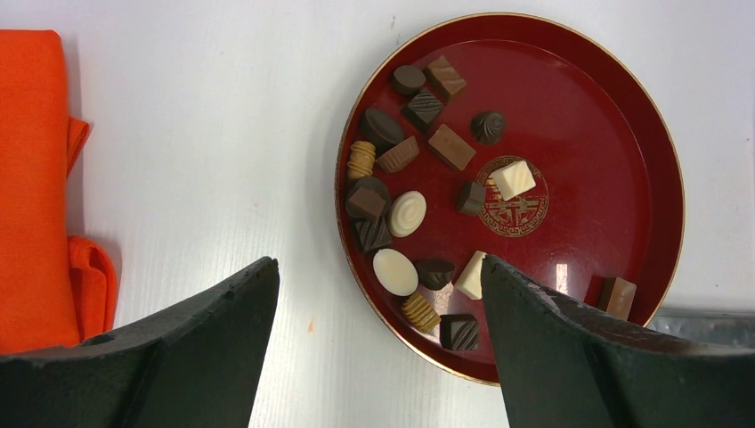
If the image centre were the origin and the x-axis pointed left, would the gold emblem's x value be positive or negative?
Negative

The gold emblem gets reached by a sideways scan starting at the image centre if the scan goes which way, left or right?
Right

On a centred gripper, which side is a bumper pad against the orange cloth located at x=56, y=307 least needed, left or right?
Right

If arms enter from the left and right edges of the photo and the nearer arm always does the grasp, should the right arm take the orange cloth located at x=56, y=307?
No

